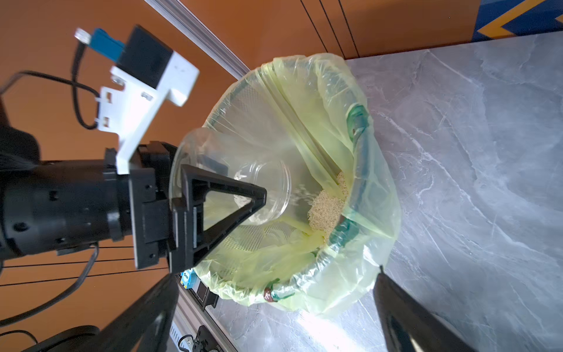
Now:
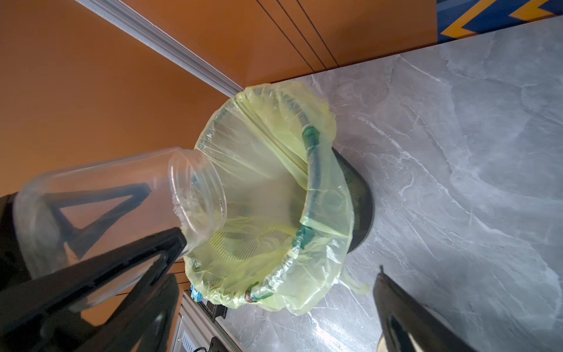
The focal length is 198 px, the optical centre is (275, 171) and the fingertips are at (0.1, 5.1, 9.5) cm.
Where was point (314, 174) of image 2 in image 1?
[364, 160]
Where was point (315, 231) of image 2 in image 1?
[360, 227]
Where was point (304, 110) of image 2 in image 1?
[351, 86]
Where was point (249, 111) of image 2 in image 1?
[274, 86]
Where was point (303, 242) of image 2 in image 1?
[345, 239]
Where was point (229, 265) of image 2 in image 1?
[237, 256]
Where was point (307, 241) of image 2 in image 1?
[350, 239]
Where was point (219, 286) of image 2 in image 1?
[230, 279]
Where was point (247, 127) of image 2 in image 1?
[267, 105]
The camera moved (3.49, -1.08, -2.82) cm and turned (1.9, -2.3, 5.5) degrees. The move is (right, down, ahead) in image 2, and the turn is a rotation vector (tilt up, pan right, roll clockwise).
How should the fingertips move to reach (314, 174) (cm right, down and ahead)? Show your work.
Same point in image 1: (364, 160)
Lens distortion: small
With the camera's turn undone = (364, 160) rotated by (-1.9, 2.3, -5.5) degrees = (372, 157)
Shift in x = 372 - 314 = 58 px
Pixels from centre = 372 - 275 = 97 px
Depth = (focal length * move right - pixels from centre * move ahead) / shift = (198 * 3.49 - 97 * (-2.82)) / 58 = (691.02 - (-273.54)) / 58 = 964.56 / 58 = 16.6 cm
Right of the camera = (x - centre x) * depth / focal length = (314 - 275) * 16.6 / 198 = 3.3 cm
Down from the camera = (y - centre y) * depth / focal length = (174 - 171) * 16.6 / 198 = 0.3 cm
From the fingertips = (right, down, depth) - fingertips = (3.3, 0.3, 16.6) - (0.1, 5.1, 9.5) = (3.2, -4.8, 7.1) cm
Would the fingertips close on that exact spot? no
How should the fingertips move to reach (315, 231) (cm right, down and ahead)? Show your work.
Same point in image 1: (360, 227)
Lens distortion: small
With the camera's turn undone = (360, 227) rotated by (-1.9, 2.3, -5.5) degrees = (376, 226)
Shift in x = 376 - 315 = 61 px
Pixels from centre = 376 - 275 = 101 px
Depth = (focal length * move right - pixels from centre * move ahead) / shift = (198 * 3.49 - 101 * (-2.82)) / 61 = (691.02 - (-284.82)) / 61 = 975.84 / 61 = 16.0 cm
Right of the camera ≈ 3.2 cm
Down from the camera ≈ 4.5 cm
From the fingertips = (right, down, depth) - fingertips = (3.2, 4.5, 16.0) - (0.1, 5.1, 9.5) = (3.1, -0.6, 6.5) cm
Would the fingertips close on that exact spot? no
